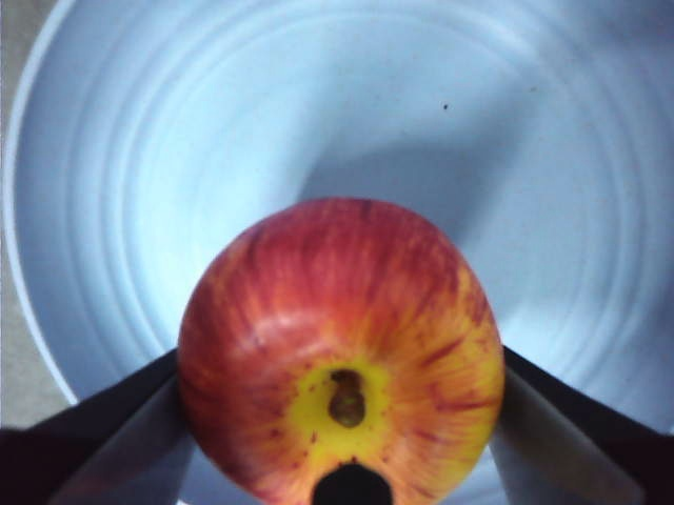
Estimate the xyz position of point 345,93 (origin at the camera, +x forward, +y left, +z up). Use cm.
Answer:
(14.2, 0.0, 4.7)

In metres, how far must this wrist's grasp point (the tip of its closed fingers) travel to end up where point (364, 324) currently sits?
0.054

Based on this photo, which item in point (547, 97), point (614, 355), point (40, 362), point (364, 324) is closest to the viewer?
point (364, 324)

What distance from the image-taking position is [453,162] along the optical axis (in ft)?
0.472

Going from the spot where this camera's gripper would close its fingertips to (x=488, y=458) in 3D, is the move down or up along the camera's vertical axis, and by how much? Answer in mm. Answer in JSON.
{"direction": "down", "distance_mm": 49}

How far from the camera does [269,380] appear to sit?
0.083 metres

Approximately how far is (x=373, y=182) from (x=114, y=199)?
79 millimetres

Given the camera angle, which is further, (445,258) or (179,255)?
(179,255)

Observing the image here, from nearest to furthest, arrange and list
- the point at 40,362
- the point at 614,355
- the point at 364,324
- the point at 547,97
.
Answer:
the point at 364,324, the point at 547,97, the point at 614,355, the point at 40,362

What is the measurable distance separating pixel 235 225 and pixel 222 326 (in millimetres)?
77

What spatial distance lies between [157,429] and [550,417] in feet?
0.246

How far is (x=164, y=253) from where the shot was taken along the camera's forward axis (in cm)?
15.9

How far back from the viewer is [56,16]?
0.348 ft

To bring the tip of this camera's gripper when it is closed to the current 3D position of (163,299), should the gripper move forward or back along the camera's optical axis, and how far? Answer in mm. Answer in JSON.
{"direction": "forward", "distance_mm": 29}

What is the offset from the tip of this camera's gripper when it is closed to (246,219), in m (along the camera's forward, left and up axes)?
(0.022, 0.032, 0.036)

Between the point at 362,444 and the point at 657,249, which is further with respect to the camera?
the point at 657,249

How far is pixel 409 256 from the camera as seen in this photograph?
0.283 ft

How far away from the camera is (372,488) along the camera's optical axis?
0.063 metres

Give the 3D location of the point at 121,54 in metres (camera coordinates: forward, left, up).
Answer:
(0.123, 0.058, 0.051)

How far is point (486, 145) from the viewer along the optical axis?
14.1 cm

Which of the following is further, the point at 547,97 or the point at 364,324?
the point at 547,97

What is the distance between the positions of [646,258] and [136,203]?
0.158 metres

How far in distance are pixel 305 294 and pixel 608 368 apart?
12.4 centimetres

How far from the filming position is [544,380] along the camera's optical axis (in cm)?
10.1

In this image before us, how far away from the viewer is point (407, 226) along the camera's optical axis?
9.2 centimetres

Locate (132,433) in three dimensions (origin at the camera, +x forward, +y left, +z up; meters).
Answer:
(0.084, 0.038, -0.032)

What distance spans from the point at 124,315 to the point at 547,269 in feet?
0.450
